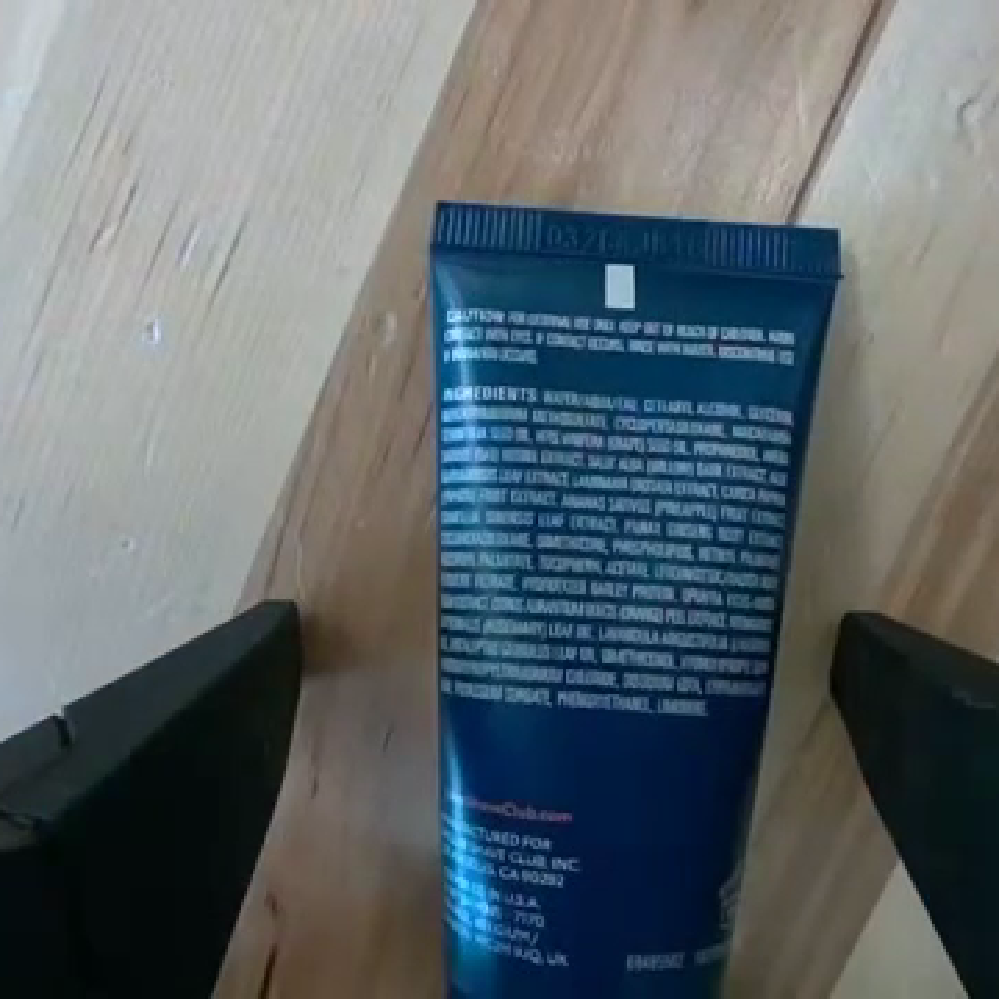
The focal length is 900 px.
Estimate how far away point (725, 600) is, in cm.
9.1
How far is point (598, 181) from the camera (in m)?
0.10
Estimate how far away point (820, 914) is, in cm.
11.2
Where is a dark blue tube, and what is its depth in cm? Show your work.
Position in the image: (628, 528)
Edges: (439, 600), (783, 600)
Size in pixels = 783 - 439 = 344 px
True size ≈ 3.6 cm
Depth = focal length × true size / size in pixels = 900 × 3.6 / 344 = 9.4 cm
